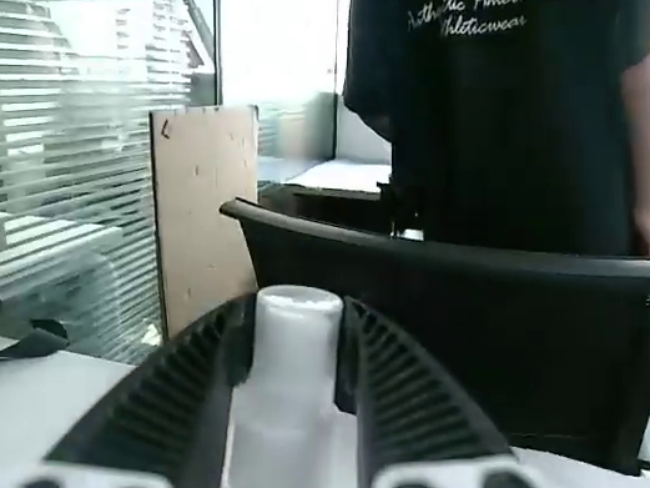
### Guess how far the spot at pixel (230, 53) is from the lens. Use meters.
1.337

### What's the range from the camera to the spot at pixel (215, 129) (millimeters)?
1154

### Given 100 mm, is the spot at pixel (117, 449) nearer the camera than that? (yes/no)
Yes

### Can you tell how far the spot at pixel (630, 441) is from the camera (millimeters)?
575

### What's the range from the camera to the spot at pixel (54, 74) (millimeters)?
912

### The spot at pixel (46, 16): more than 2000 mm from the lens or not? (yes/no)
No

